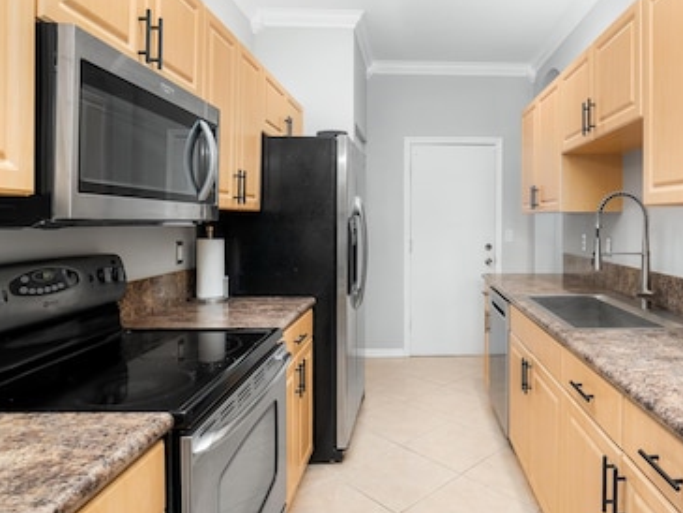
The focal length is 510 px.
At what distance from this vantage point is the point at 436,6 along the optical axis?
129 inches

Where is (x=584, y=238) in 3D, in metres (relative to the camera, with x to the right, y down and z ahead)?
(1.72, -0.12, 3.32)

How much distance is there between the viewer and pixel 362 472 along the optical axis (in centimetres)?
265

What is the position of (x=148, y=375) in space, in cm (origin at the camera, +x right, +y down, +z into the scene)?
(-49, 31, 148)

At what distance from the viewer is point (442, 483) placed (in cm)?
247

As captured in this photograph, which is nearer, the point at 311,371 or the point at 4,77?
the point at 4,77

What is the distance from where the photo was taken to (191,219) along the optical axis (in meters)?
1.78

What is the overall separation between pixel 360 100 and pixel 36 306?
296cm

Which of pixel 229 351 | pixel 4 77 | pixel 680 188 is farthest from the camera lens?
pixel 229 351

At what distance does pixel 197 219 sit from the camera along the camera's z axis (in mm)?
1812

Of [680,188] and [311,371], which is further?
[311,371]

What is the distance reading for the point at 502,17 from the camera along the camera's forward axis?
3.36m

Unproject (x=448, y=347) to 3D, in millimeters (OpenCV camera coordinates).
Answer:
(1015, 833, 4641)

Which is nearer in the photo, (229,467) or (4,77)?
(4,77)

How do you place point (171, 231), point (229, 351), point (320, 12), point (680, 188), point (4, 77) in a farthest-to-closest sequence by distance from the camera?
1. point (320, 12)
2. point (171, 231)
3. point (229, 351)
4. point (680, 188)
5. point (4, 77)

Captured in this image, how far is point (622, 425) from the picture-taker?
1.20 meters

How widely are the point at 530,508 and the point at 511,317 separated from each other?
87 cm

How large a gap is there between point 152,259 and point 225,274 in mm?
425

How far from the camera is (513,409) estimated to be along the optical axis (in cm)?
256

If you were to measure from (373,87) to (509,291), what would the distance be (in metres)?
2.61

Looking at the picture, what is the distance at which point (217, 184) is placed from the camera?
2.06 m

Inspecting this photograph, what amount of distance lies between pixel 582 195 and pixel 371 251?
2.26 metres

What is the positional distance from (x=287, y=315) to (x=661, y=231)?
1.74 metres
